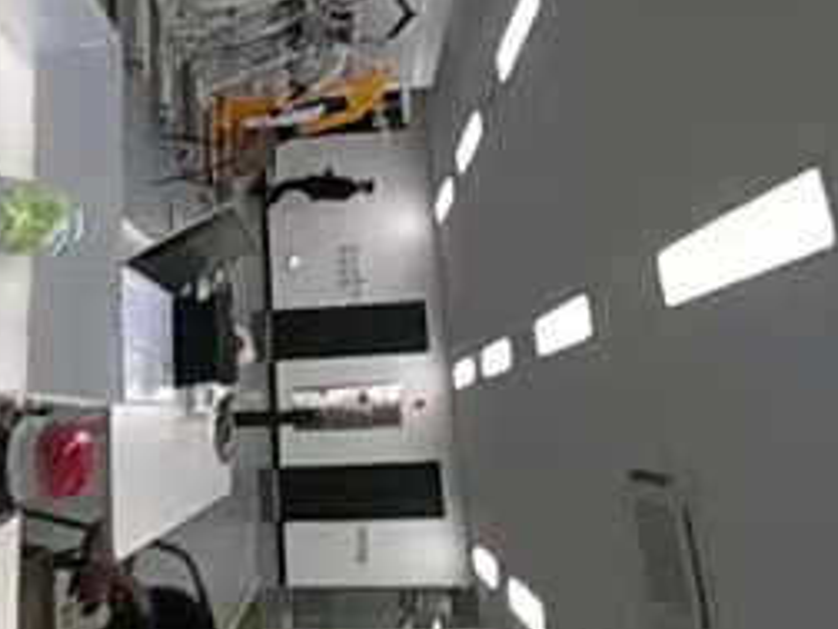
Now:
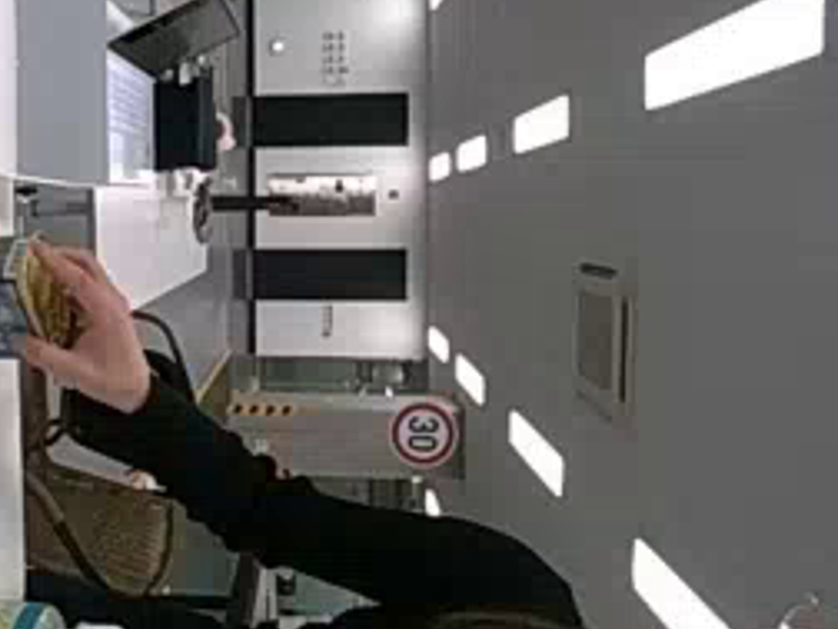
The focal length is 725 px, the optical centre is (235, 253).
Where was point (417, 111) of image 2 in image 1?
[435, 318]
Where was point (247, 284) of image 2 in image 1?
[274, 506]
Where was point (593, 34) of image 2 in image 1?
[601, 237]
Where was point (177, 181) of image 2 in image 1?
[197, 396]
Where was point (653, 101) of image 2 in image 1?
[673, 298]
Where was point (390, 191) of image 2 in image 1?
[416, 400]
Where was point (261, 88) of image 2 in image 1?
[278, 301]
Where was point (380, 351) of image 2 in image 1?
[422, 577]
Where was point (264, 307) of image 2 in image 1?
[293, 531]
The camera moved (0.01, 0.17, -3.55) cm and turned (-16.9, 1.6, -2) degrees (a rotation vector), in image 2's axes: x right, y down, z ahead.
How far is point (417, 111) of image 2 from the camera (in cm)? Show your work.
Match in image 1: (435, 318)
Lens distortion: small
With the camera's turn undone = (435, 318) rotated by (16.9, -1.6, 2) degrees = (418, 109)
Parallax in y = 109 - 111 = -2 px, too small to triangulate
Estimated depth ≈ 652.5 cm
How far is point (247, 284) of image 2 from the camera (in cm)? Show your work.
Match in image 1: (274, 506)
Lens distortion: small
With the camera's turn undone = (274, 506) rotated by (16.9, -1.6, 2) degrees = (247, 283)
Parallax in y = 283 - 284 = -1 px, too small to triangulate
Estimated depth ≈ 666.7 cm
